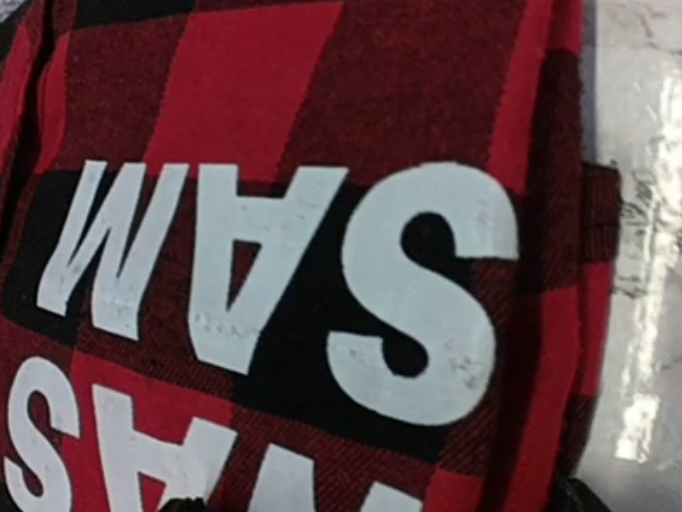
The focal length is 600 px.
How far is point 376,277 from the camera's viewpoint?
85mm

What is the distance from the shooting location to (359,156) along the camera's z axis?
0.092m

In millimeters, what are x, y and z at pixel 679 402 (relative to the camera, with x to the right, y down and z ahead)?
(56, 25, 87)

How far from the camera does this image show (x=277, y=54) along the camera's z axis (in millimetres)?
107

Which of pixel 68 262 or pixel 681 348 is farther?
pixel 68 262

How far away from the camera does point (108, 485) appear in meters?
0.105

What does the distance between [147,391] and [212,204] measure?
0.036 metres

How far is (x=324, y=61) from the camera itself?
0.330 ft

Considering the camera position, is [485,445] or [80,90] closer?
[485,445]

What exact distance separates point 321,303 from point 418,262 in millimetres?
16

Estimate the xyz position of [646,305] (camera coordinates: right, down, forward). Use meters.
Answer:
(0.052, 0.009, 0.092)

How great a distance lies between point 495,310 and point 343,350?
0.90 inches

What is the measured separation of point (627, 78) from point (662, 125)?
0.44 inches

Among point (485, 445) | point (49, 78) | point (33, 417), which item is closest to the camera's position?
point (485, 445)

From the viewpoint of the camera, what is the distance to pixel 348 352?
8.5 cm

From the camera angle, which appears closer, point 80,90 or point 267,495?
point 267,495

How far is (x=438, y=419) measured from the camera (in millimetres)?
77

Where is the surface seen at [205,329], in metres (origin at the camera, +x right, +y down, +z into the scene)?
(-0.023, 0.012, 0.099)

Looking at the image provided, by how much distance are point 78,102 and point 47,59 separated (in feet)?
0.077

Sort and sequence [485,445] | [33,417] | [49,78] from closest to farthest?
[485,445], [33,417], [49,78]

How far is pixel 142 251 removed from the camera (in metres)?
0.111

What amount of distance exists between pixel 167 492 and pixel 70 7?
0.125m

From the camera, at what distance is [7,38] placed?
17.9 cm
